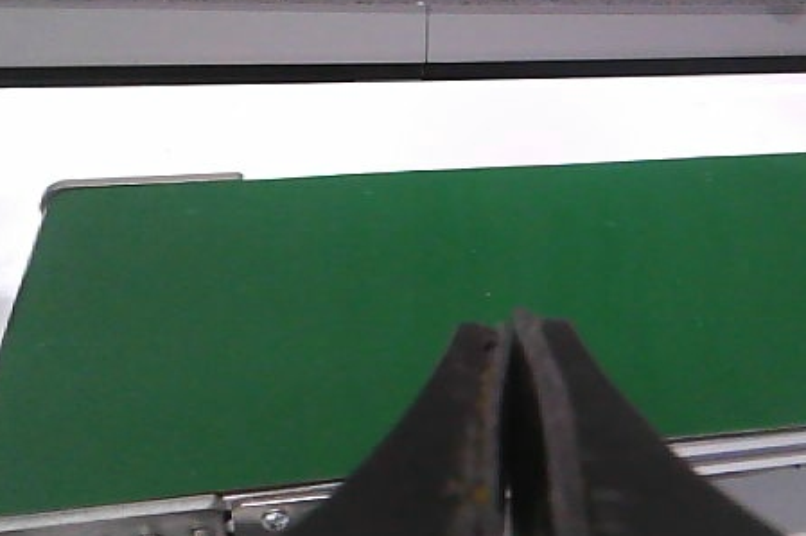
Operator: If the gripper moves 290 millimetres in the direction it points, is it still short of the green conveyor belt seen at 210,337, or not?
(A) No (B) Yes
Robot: A
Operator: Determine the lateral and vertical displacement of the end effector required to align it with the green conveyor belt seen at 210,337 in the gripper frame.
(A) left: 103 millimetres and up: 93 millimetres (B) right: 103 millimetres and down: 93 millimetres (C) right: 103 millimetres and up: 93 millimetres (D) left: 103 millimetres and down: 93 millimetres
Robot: D
